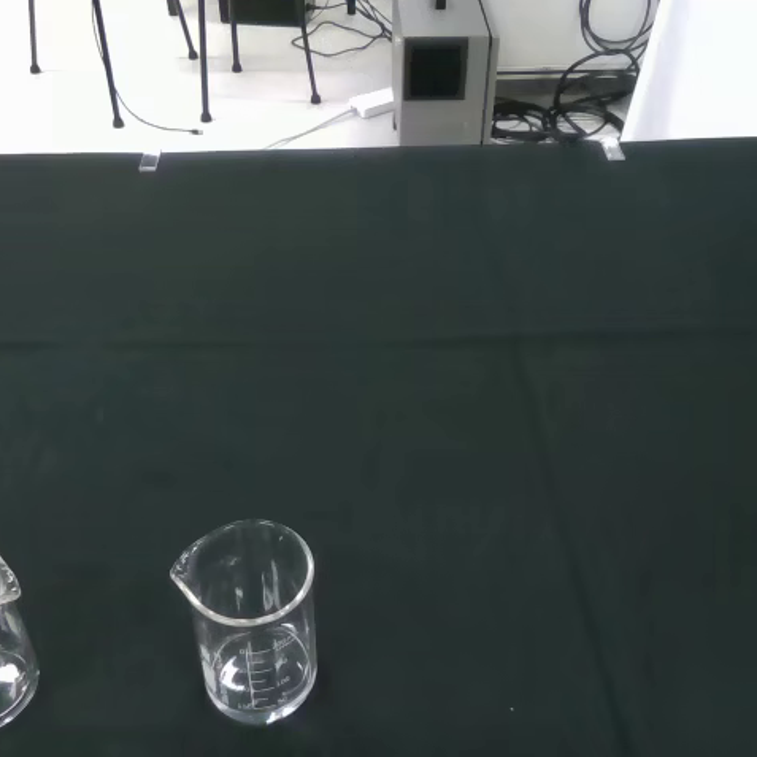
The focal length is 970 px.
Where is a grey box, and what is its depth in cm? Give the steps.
Position in the image: (443, 67)
Endpoints: (394, 70), (495, 70)
Apparent size = 495 - 394 = 101 px
True size ~ 24.0 cm
Depth = focal length * true size / apparent size = 970 * 24.0 / 101 = 230.5 cm
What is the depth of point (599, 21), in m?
2.596
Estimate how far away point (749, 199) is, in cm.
97.9
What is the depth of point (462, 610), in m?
0.598
